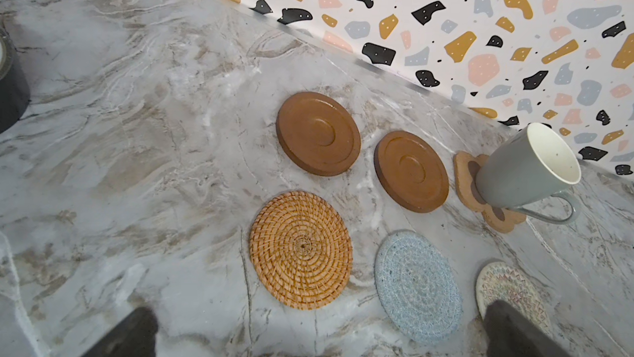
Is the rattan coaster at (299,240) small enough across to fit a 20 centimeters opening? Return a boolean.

True

